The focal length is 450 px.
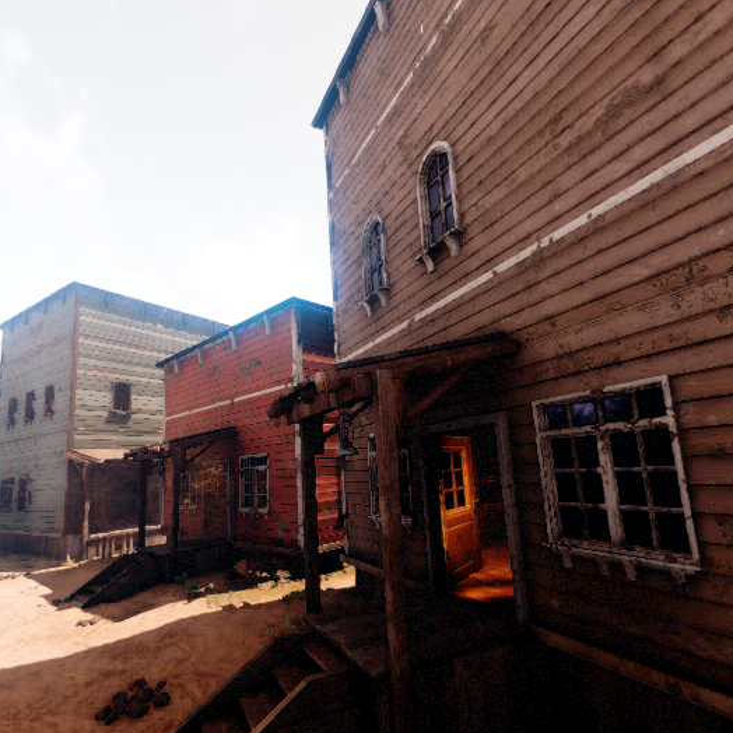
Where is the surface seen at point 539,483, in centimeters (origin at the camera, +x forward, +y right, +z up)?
(477, 184, -126)

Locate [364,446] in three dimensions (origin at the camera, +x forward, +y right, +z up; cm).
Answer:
(848, -5, -156)

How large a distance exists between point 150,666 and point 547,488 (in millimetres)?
6105

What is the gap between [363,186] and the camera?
907cm

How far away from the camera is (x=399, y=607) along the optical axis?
12.5ft

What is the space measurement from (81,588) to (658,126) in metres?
13.9

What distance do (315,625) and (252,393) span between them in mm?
8205

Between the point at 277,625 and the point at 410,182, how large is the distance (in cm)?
753

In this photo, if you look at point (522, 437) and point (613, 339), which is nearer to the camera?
point (613, 339)

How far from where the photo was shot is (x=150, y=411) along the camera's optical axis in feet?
67.2

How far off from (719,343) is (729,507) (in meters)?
1.20

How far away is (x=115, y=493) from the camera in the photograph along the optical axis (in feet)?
60.5

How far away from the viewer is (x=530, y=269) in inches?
200

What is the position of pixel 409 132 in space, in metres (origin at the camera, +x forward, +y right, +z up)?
(7.61, 0.69, 3.83)

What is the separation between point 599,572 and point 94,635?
850 centimetres

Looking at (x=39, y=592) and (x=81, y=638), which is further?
(x=39, y=592)

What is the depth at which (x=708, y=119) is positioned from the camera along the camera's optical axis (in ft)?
11.8

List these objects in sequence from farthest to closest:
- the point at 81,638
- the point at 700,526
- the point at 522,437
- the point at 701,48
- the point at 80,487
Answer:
the point at 80,487 → the point at 81,638 → the point at 522,437 → the point at 701,48 → the point at 700,526

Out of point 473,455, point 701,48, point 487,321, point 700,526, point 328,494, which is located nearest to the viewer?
point 700,526

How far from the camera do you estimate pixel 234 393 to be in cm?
1317

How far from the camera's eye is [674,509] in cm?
362

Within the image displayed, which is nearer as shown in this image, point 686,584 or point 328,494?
point 686,584

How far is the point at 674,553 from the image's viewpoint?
358 centimetres
